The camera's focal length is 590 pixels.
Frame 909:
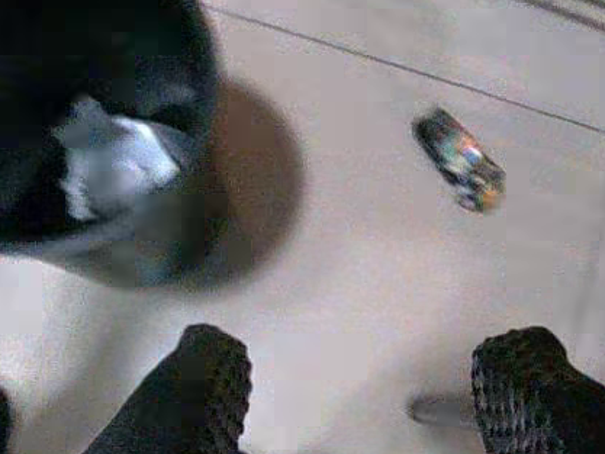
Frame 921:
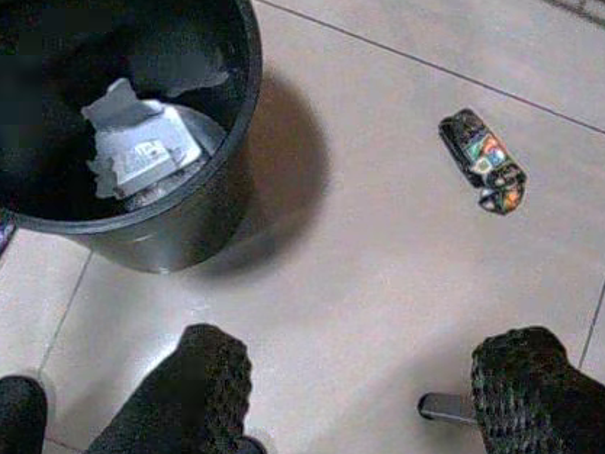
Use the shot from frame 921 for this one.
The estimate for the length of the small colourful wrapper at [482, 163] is 0.128 metres.
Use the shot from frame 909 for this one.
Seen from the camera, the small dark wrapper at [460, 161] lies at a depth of 0.651 metres.
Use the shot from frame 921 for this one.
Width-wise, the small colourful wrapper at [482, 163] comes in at 0.055 metres.
